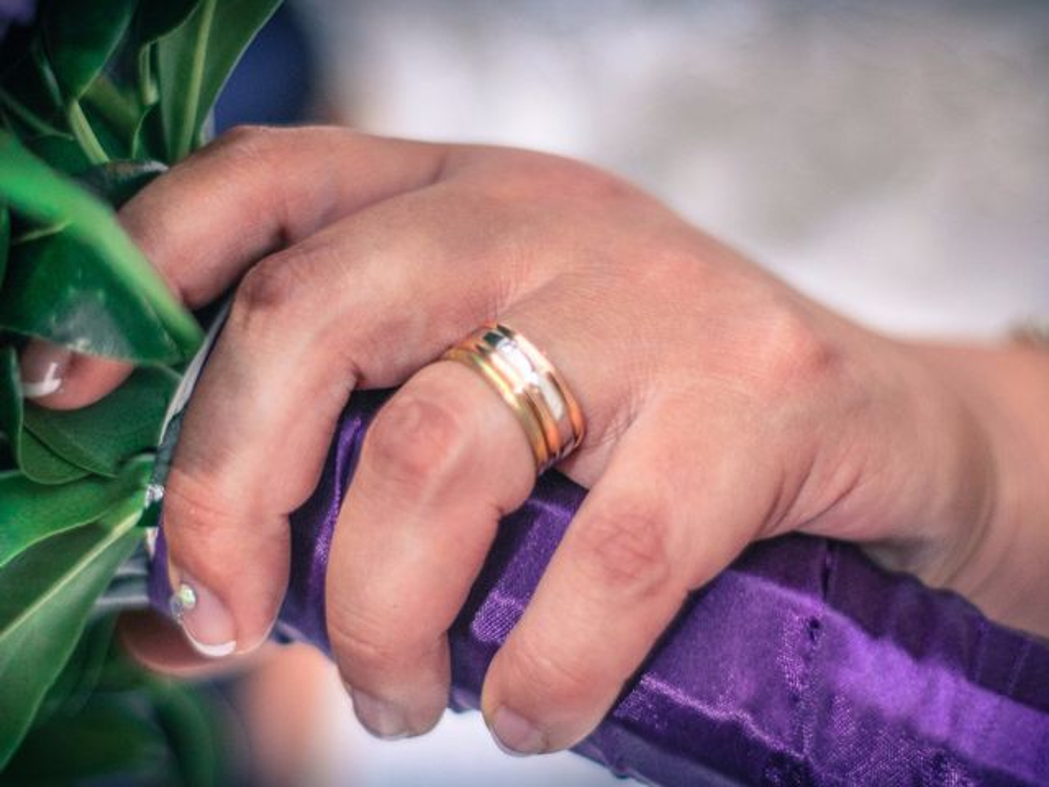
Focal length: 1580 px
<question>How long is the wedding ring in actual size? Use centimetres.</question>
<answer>2.0 centimeters</answer>
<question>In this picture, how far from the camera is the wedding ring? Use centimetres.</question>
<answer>20.4 centimeters</answer>
